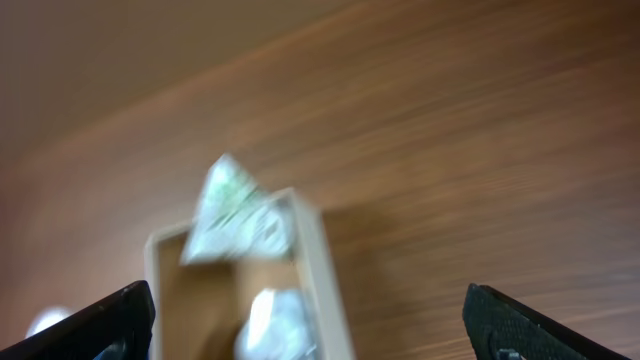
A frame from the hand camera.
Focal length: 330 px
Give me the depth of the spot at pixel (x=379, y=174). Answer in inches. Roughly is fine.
That's 17 in.
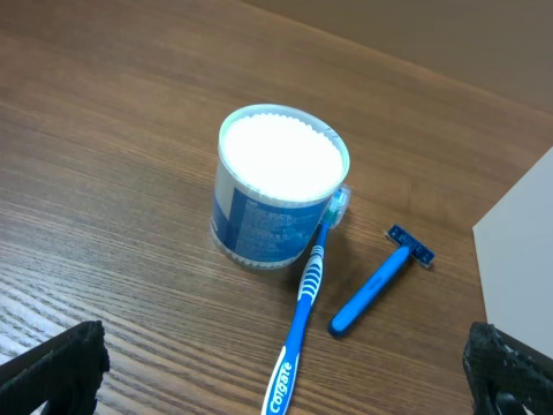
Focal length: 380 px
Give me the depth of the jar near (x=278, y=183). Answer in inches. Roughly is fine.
That's 8 in.
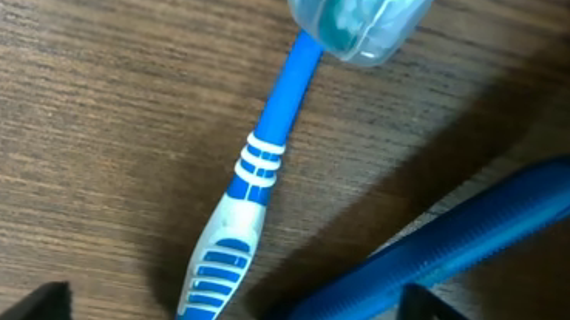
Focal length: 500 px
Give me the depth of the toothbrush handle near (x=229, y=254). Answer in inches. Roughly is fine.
That's 5 in.
